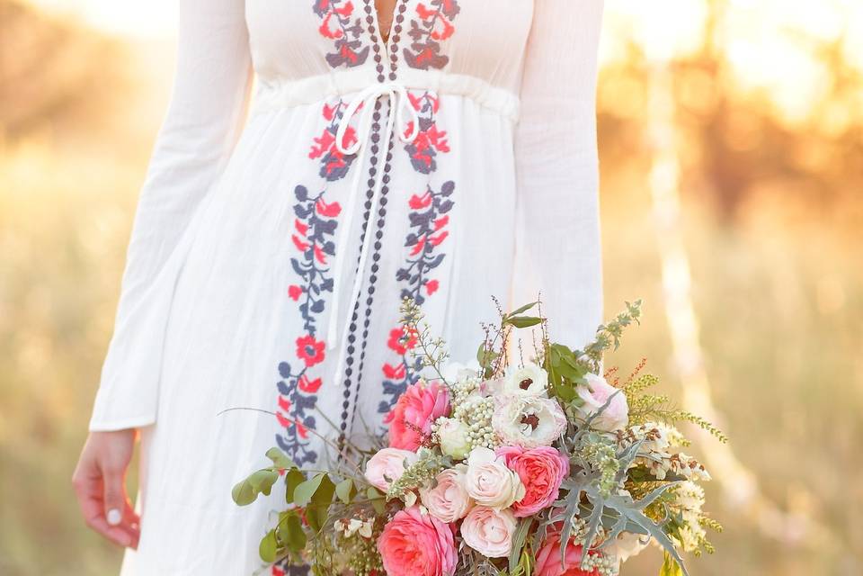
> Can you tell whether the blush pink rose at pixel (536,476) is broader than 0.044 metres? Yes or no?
yes
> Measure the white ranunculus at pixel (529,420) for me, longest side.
Probably 0.07 metres.
